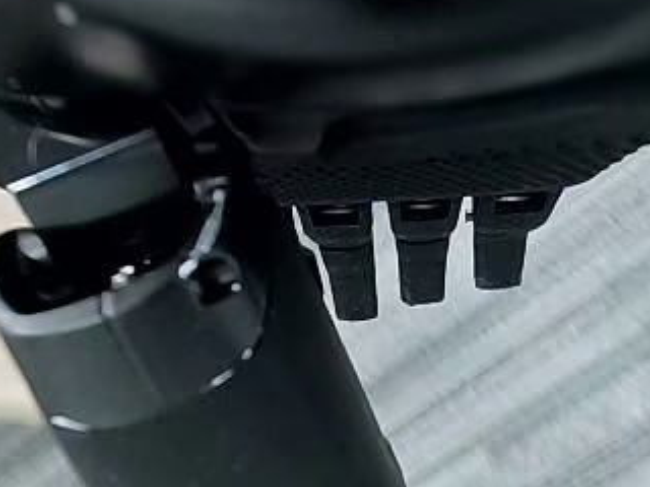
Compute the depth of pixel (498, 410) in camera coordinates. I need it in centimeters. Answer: Depth: 55.0 cm.
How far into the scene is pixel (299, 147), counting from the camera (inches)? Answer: It's roughly 2.5 in from the lens.
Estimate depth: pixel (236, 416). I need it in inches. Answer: That's 2.5 in.
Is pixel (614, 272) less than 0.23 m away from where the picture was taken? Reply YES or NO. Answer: NO
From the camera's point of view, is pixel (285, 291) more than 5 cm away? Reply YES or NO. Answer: YES
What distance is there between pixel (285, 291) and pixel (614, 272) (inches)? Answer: Looks like 21.8 in.
